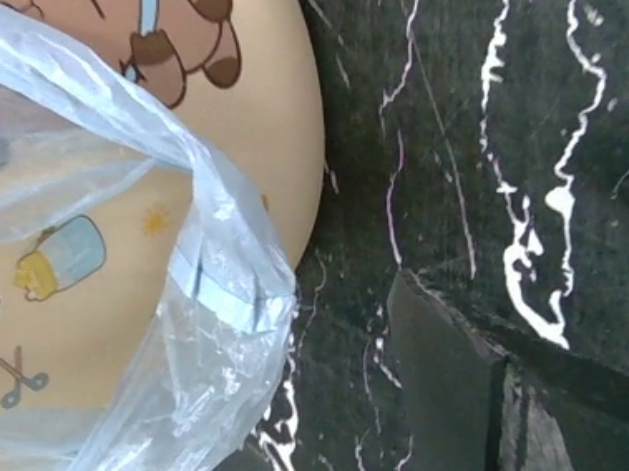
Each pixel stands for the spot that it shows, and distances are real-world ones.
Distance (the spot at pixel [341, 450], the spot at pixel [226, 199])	180 mm
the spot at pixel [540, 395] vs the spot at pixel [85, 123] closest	the spot at pixel [540, 395]
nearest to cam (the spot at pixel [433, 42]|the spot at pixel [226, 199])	the spot at pixel [226, 199]
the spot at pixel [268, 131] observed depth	203 mm
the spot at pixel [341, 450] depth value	301 mm
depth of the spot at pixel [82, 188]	158 mm
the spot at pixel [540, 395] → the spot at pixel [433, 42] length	131 mm
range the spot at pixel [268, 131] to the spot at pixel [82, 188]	62 mm
